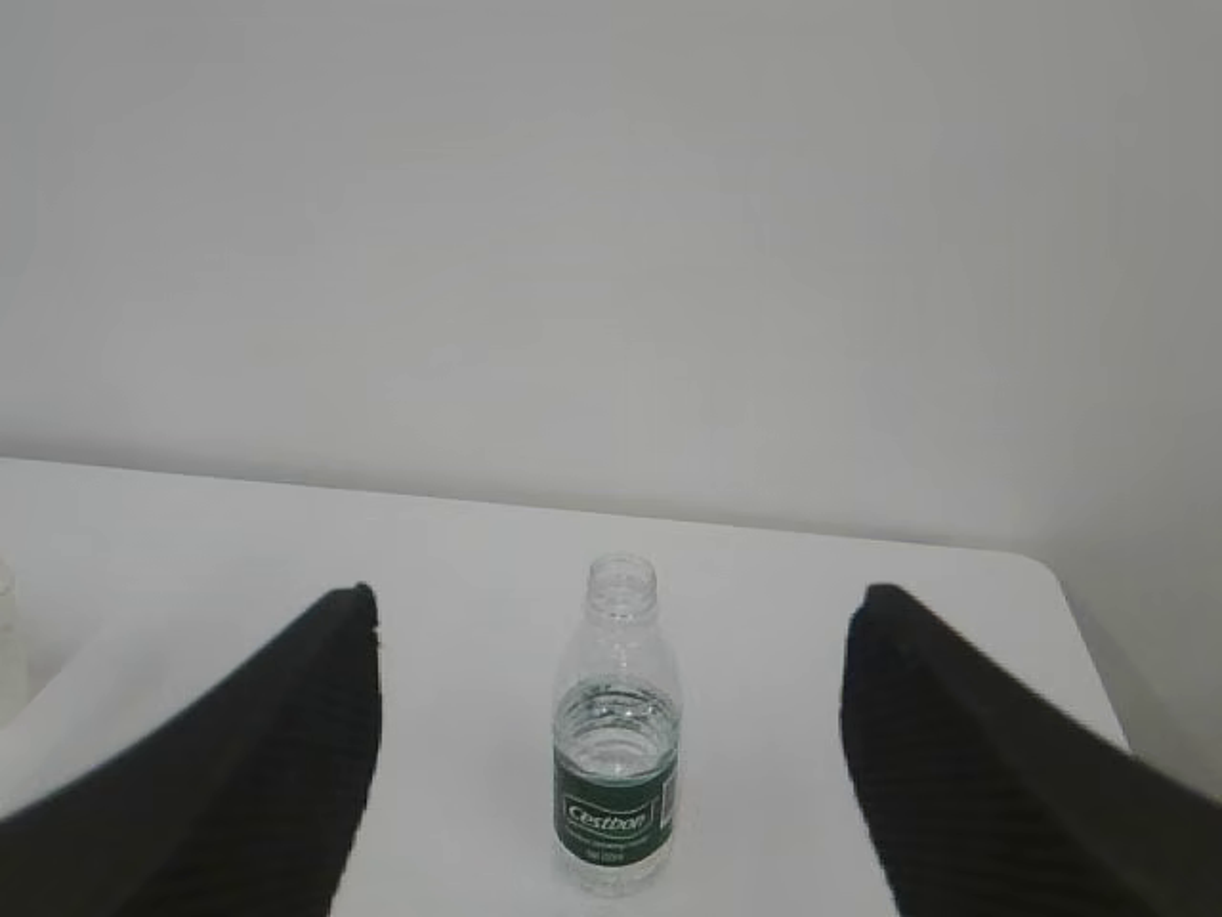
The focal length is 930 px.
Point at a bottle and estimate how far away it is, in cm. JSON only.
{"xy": [617, 736], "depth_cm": 41.5}
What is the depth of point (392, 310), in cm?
69.8
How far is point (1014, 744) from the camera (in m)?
0.08
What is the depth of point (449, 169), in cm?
63.8
